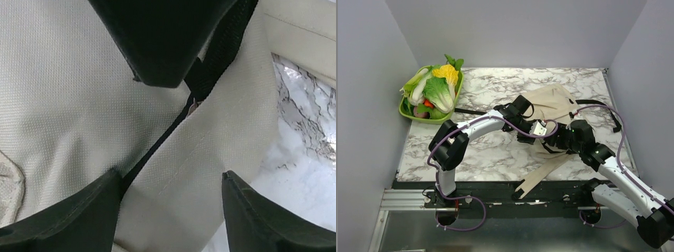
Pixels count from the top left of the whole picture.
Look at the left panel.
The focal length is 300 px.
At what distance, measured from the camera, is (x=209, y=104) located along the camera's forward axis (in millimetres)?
128

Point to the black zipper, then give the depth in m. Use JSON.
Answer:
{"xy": [225, 45], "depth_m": 0.124}

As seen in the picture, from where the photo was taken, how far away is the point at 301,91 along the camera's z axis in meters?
0.22

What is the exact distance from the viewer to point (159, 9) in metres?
0.07

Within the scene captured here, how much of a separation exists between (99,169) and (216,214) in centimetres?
6.7

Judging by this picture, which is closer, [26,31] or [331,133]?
[26,31]

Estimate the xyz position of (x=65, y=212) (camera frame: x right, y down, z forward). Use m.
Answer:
(-0.031, 0.026, 0.093)

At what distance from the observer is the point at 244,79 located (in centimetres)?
13.0

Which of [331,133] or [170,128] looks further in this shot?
[331,133]

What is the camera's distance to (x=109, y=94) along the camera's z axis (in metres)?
0.13

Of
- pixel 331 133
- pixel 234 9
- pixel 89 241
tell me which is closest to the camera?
pixel 89 241

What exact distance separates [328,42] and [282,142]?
0.08 meters

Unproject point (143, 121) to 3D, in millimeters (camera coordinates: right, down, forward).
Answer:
(-11, -2, 136)

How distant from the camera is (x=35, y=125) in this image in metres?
0.14

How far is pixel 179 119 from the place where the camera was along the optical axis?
13.7cm

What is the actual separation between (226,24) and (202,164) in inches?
2.51

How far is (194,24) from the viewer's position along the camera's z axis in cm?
7.9

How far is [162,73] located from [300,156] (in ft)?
0.55
